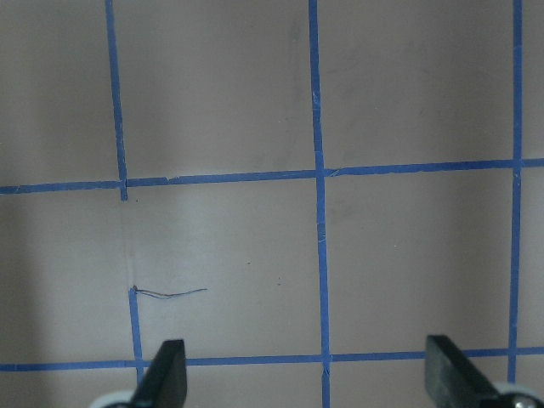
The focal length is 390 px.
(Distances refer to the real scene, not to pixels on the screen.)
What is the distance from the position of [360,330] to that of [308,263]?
0.364ft

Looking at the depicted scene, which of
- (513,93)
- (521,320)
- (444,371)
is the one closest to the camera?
(444,371)

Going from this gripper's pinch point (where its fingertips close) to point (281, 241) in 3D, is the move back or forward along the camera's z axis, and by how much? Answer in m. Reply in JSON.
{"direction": "forward", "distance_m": 0.335}

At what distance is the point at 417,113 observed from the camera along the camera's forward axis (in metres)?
0.469

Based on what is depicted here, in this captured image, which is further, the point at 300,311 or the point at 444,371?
the point at 300,311

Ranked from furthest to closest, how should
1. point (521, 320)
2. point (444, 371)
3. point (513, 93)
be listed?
1. point (521, 320)
2. point (513, 93)
3. point (444, 371)

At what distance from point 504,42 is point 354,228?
0.276 m

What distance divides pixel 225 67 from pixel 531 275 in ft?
1.494

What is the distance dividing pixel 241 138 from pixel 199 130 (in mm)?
53

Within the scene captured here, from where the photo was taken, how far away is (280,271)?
1.642ft

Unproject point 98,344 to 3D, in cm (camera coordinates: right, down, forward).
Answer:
(-23.0, 18.3, 51.8)

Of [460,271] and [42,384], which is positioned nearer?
[460,271]

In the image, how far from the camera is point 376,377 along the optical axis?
0.515 m

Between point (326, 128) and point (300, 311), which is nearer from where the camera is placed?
point (326, 128)

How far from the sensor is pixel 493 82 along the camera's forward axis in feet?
1.514

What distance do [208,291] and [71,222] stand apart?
0.194m

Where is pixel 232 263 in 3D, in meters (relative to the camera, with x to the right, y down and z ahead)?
(-0.051, 0.074, 0.501)

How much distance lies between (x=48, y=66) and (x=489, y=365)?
0.666 metres

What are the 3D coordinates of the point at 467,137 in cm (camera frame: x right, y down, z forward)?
(23.2, -8.1, 47.1)

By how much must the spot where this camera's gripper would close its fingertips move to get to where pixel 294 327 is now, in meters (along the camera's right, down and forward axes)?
(0.016, 0.100, 0.349)

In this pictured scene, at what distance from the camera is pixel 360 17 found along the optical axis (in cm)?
45.6

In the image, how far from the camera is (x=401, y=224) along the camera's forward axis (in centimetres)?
48.7

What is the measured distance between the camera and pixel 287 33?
46.1 centimetres

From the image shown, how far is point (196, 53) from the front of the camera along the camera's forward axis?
46.7 cm

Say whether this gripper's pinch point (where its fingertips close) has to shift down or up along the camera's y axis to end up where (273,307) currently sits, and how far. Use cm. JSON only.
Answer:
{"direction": "down", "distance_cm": 7.3}

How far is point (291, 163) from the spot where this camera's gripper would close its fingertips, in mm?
339

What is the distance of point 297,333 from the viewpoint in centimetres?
51.1
